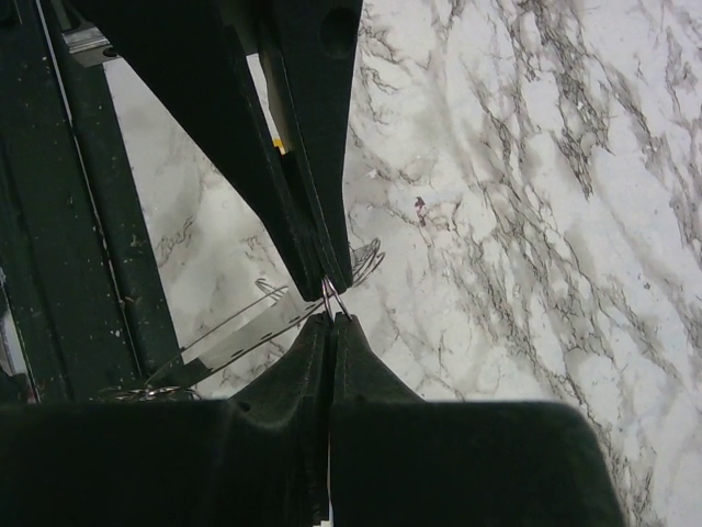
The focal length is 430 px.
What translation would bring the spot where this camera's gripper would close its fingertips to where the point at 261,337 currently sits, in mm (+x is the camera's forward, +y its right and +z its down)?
(168, -62, 33)

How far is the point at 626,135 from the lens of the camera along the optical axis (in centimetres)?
41.8

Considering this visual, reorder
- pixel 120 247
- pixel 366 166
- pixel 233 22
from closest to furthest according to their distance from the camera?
1. pixel 233 22
2. pixel 120 247
3. pixel 366 166

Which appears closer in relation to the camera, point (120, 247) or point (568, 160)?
point (120, 247)

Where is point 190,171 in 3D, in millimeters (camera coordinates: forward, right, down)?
(314, -120, -69)

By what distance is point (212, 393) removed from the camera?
306 mm

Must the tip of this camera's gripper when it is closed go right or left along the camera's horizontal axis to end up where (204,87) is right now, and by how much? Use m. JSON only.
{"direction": "left", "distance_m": 0.022}

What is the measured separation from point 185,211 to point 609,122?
0.397m

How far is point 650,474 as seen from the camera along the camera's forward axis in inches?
15.46

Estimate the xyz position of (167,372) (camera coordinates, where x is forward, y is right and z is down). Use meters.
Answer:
(0.301, -0.132, 0.075)

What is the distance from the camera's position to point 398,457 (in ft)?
0.099

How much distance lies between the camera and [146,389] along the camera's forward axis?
0.289 metres

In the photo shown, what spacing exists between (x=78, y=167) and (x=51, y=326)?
0.111 m

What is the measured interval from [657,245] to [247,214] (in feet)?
1.276

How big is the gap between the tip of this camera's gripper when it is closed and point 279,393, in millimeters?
72

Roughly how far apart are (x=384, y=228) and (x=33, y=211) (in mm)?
249

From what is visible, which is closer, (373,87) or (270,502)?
(270,502)

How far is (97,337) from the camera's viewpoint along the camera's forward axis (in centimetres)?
29.2

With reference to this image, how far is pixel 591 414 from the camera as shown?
38.2 cm

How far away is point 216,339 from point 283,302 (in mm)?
55

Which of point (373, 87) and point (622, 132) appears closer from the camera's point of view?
point (373, 87)

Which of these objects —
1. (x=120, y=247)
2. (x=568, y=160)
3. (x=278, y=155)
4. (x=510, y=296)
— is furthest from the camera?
(x=568, y=160)

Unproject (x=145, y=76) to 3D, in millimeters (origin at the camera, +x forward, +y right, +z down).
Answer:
(74, -36, -33)

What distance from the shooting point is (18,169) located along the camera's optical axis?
11.29 inches

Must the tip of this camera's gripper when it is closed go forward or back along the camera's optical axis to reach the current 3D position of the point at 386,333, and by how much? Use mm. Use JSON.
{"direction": "forward", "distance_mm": 192}

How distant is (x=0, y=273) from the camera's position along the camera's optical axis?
278 millimetres

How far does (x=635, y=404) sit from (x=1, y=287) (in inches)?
20.40
